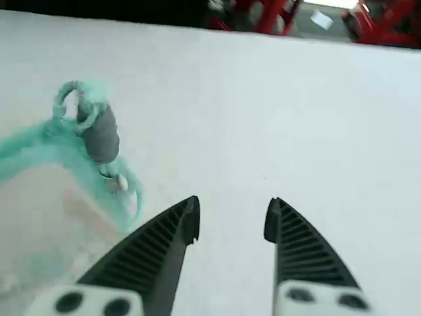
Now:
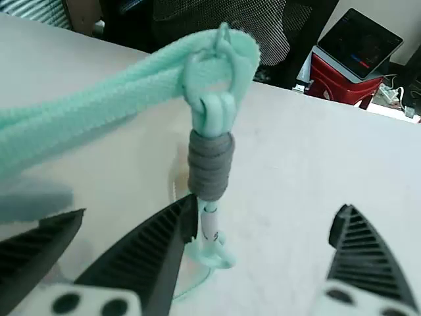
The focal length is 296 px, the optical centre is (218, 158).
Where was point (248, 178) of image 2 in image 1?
[156, 130]
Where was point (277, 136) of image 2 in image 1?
[179, 77]
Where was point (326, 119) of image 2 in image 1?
[226, 44]
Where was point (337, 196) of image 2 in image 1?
[239, 125]
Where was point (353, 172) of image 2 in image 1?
[253, 97]
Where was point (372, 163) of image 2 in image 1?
[270, 83]
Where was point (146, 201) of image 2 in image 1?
[62, 179]
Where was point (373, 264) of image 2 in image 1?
on the gripper
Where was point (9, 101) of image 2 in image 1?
out of view
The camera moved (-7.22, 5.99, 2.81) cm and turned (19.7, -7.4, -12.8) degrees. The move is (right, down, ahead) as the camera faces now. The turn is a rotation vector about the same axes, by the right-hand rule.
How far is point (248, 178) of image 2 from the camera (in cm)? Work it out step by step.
In image 1: (156, 130)
Lens distortion: small
Without the rotation = (156, 130) rotated by (-19.7, 7.4, 12.8) degrees = (191, 223)
Disparity in x = 191 - 248 = -57 px
Pixels from centre = 191 - 218 = -27 px
Depth = (focal length * move right - pixels from centre * move ahead) / disparity = (296 * (-7.22) - (-27) * 2.81) / (-57) = (-2137.12 - (-75.87)) / (-57) = -2061.25 / (-57) = 36.2 cm
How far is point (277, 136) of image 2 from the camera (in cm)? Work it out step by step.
In image 1: (179, 77)
Lens distortion: small
Without the rotation = (179, 77) rotated by (-19.7, 7.4, 12.8) degrees = (225, 178)
Disparity in x = 225 - 277 = -52 px
Pixels from centre = 225 - 218 = 7 px
Depth = (focal length * move right - pixels from centre * move ahead) / disparity = (296 * (-7.22) - 7 * 2.81) / (-52) = (-2137.12 - 19.67) / (-52) = -2156.79 / (-52) = 41.5 cm
